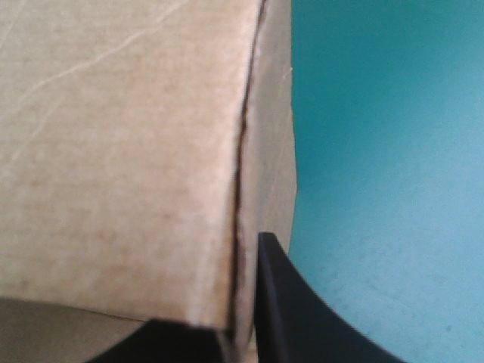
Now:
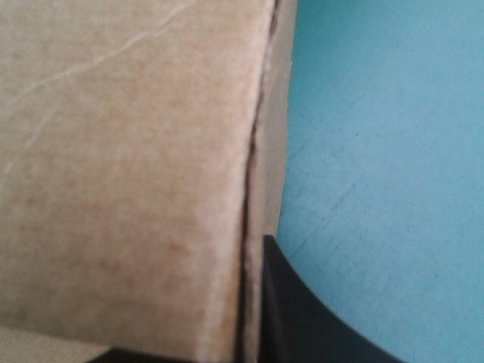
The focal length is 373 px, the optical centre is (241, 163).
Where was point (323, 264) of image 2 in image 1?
out of view
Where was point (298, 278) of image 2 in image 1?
on the gripper
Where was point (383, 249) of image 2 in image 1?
out of view
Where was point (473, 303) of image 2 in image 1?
out of view
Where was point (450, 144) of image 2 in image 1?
out of view
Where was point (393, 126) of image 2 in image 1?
out of view
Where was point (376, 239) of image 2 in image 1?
out of view
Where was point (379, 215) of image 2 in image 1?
out of view
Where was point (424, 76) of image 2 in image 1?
out of view
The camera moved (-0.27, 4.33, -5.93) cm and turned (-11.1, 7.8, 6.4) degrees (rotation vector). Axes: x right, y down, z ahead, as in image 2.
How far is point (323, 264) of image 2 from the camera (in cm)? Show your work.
Same point in image 1: out of view, so can't triangulate
Estimated depth ≈ 25.9 cm
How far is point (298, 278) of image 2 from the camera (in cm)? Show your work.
Same point in image 1: it moves with the camera, so can't triangulate
Estimated depth ≈ 9.0 cm
